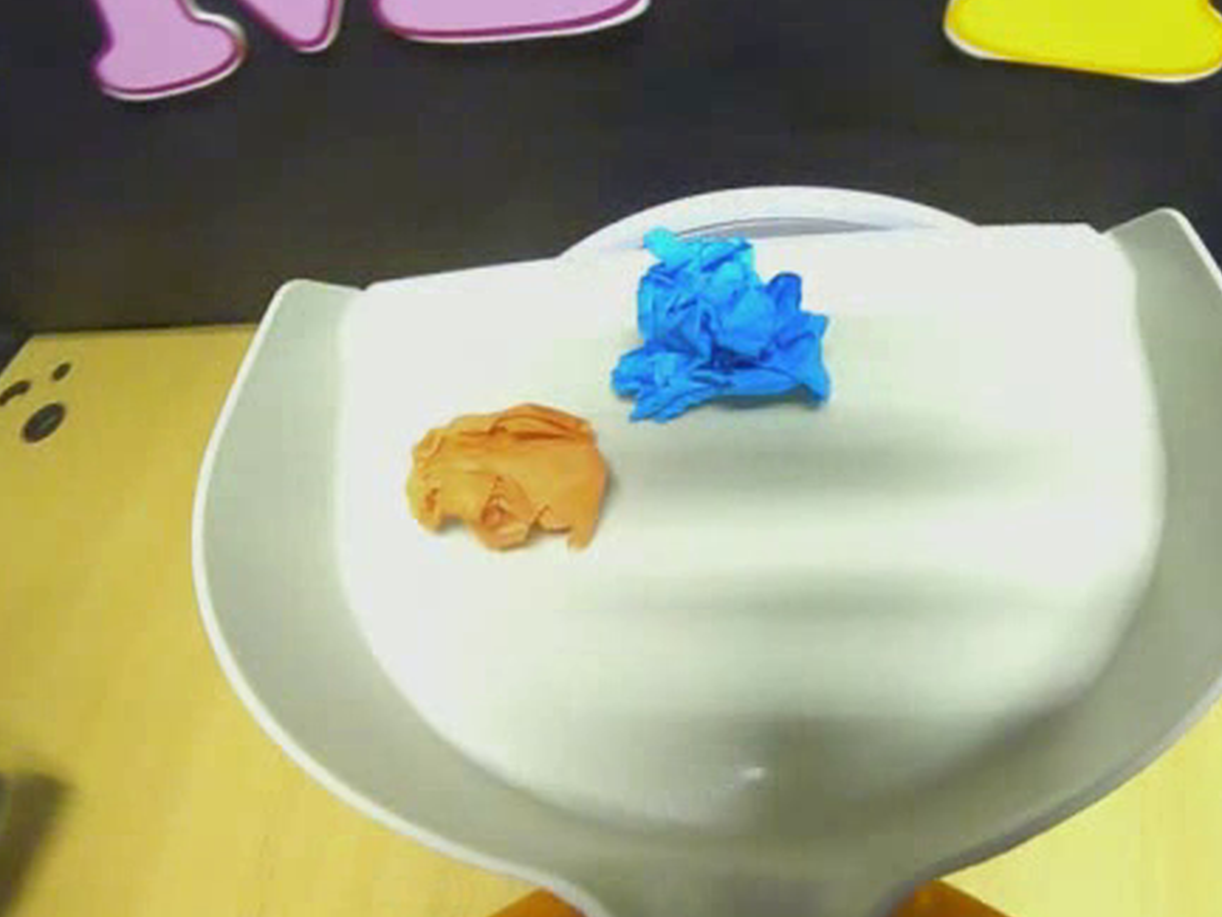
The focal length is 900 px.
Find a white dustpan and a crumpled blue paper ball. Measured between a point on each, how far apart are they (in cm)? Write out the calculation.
White dustpan: pixel (904, 565), depth ≈ 16.8 cm
Crumpled blue paper ball: pixel (721, 328), depth ≈ 18.3 cm
Gap across the image ≈ 6.4 cm
Depth gap = 18.3 − 16.8 = 1.5 cm
Total distance = √(gap across the image² + depth gap²) = √(6.4² + 1.5²) = 6.6 cm
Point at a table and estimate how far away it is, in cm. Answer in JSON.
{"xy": [114, 650], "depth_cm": 45.4}
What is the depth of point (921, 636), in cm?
16.1
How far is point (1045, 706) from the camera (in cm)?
15.0
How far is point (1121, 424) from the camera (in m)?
0.170
